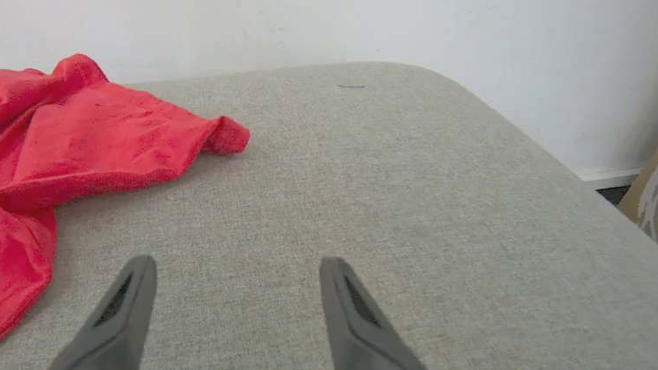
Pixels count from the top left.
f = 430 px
The depth of the surface at (539, 94) is 0.66 m.
The actual distance between the surface at (217, 147) and the surface at (354, 65) is close to 0.21 m.
Comparing the surface at (354, 65) and the surface at (298, 98), the smaller distance from the camera belongs to the surface at (298, 98).
The z-distance from the camera to the surface at (274, 141) is 0.27 m.
